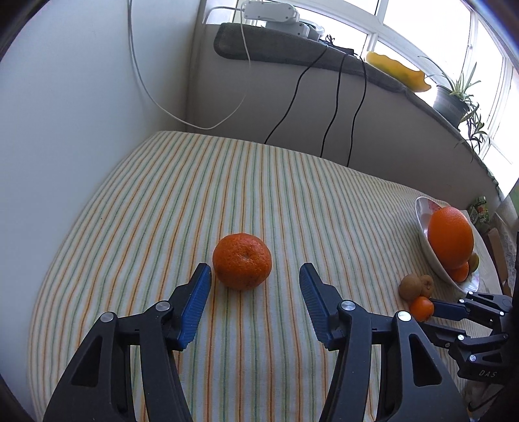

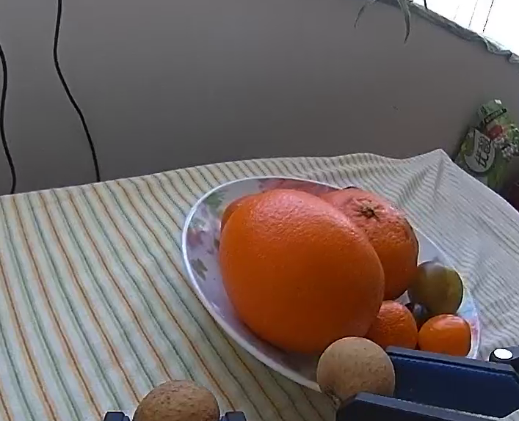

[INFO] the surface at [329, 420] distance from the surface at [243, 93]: 43.8 cm
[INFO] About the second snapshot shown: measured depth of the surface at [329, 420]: 19.4 cm
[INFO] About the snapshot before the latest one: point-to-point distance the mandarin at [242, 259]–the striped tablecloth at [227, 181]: 11.3 cm
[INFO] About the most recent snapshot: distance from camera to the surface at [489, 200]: 48.5 cm
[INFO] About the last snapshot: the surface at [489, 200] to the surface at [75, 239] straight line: 44.8 cm
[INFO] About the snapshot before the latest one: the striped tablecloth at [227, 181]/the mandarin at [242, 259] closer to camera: the mandarin
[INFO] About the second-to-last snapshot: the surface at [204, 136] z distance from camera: 26.5 cm
